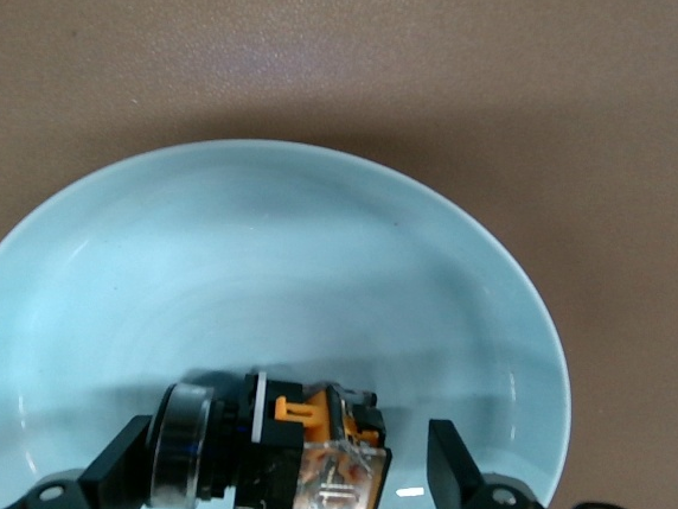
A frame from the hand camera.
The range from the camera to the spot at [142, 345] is 143 mm.
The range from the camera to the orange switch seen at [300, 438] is 126 mm.
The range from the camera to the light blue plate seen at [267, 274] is 137 mm.
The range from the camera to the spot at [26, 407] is 142 mm.
